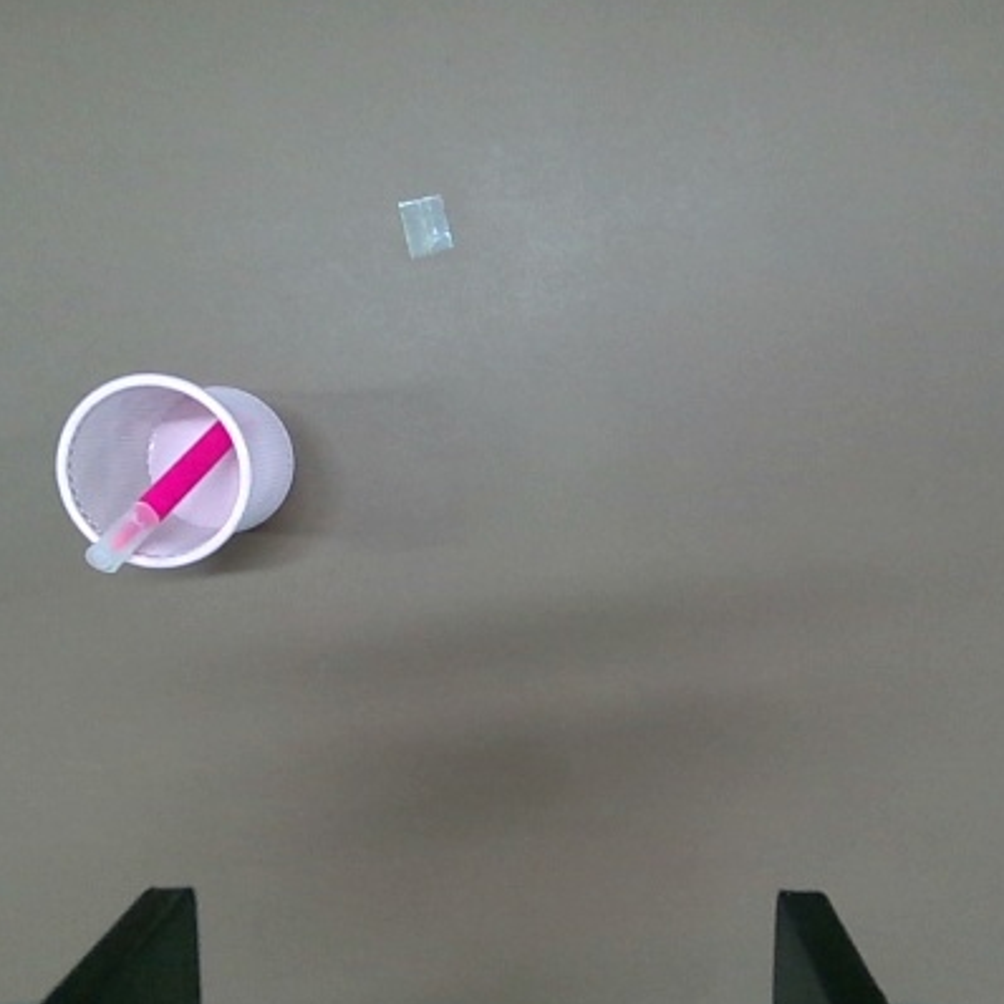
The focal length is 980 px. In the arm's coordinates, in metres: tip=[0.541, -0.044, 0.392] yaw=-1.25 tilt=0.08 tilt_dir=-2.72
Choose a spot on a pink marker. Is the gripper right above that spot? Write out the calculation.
Pink marker: pixel (127, 533)
Where the gripper would land: (529, 536)
Offset right in the image ≈ -0.187 m
Offset up in the image ≈ 0.021 m
Image right, in the arm's axes = (cos(yaw), sin(yaw)) = (cos(-1.25), sin(-1.25)) = (0.315, -0.949)
Image up, in the arm's axes = (-sin(yaw), cos(yaw)) = (0.949, 0.315)
Move = offset right * image right + offset up * image up = -0.187 * (0.315, -0.949) + 0.021 * (0.949, 0.315) = (-0.039, 0.184) m
Target = tip + move = (0.541, -0.044) + (-0.039, 0.184) = (0.502, 0.140) m
Distance to move = sqrt((-0.039)^2 + 0.184^2) = 0.188 m
Lined up (within 0.02 m)? 0.188 >= 0.02, so no
